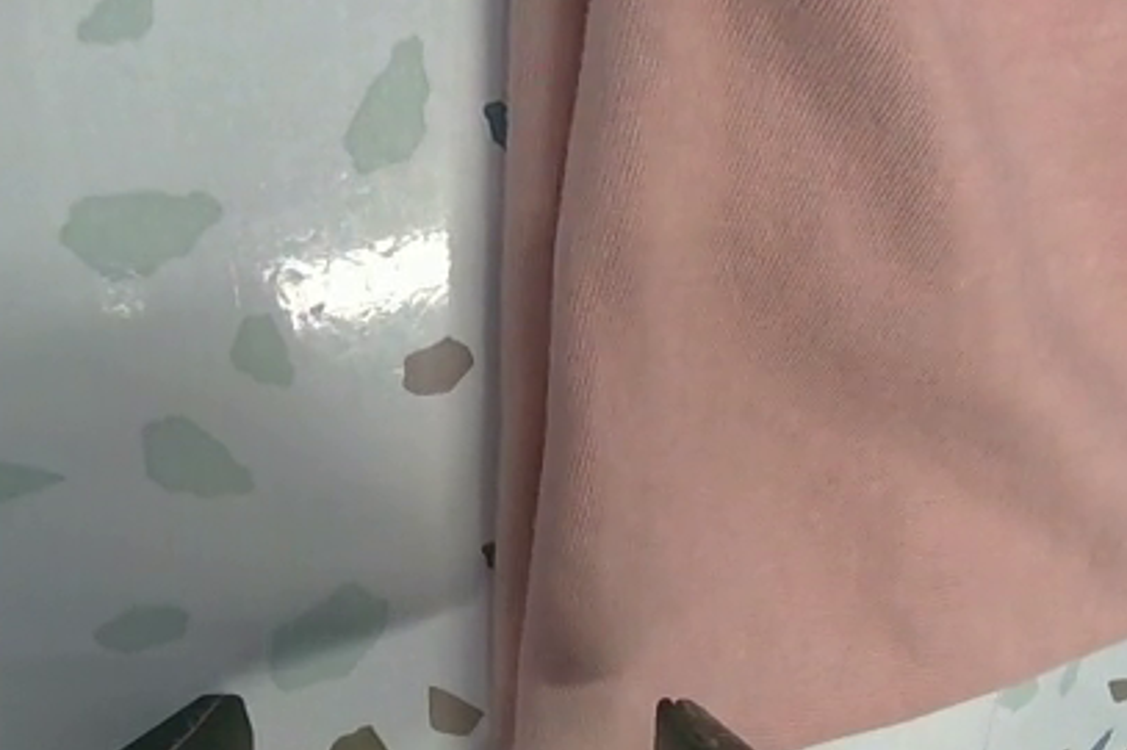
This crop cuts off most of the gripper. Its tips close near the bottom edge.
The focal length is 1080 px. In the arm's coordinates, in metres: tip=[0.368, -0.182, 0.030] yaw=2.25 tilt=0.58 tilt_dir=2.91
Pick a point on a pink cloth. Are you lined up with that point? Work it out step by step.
Pink cloth: pixel (942, 253)
Where the gripper would land: (392, 642)
Offset right in the picture ≈ 0.071 m
Offset up in the picture ≈ 0.059 m
Picture right, in the arm's axes = (cos(yaw), sin(yaw)) = (cos(2.25), sin(2.25)) = (-0.628, 0.778)
Picture up, in the arm's axes = (-sin(yaw), cos(yaw)) = (-0.778, -0.628)
Move = offset right × picture right + offset up × picture up = 0.071 × (-0.628, 0.778) + 0.059 × (-0.778, -0.628) = (-0.090, 0.018) m
Target = tip + move = (0.368, -0.182) + (-0.090, 0.018) = (0.278, -0.164) m
Length of the move = √((-0.090)² + 0.018²) = 0.092 m
Lined up (within 0.02 m)? 0.092 ≥ 0.02, so no
